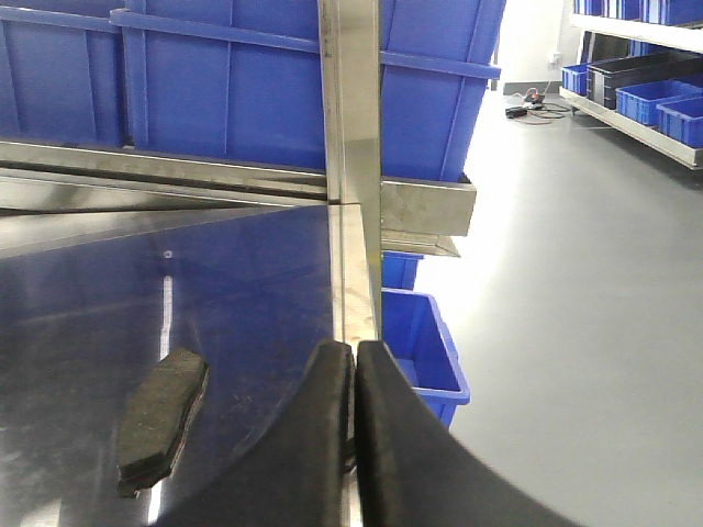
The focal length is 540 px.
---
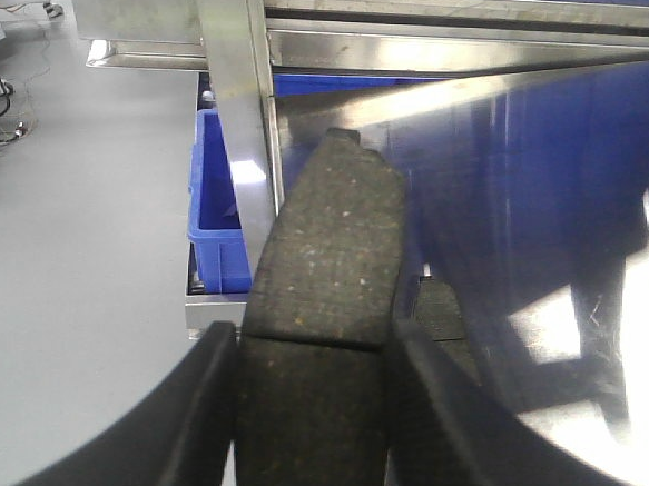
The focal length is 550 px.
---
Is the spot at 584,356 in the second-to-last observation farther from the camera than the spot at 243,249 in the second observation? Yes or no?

yes

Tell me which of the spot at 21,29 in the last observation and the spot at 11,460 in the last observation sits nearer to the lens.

spot at 11,460 in the last observation

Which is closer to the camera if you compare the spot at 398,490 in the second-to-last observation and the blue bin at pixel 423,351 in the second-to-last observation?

spot at 398,490 in the second-to-last observation

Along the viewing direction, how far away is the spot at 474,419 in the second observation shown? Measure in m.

0.082

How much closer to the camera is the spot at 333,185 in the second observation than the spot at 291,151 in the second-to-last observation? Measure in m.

0.582

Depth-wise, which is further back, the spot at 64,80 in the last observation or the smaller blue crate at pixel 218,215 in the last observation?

spot at 64,80 in the last observation

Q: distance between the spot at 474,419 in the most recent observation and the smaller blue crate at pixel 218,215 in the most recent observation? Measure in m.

0.929

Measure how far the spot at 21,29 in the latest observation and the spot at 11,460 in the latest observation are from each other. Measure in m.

1.994

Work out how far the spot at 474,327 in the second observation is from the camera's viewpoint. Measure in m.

0.379

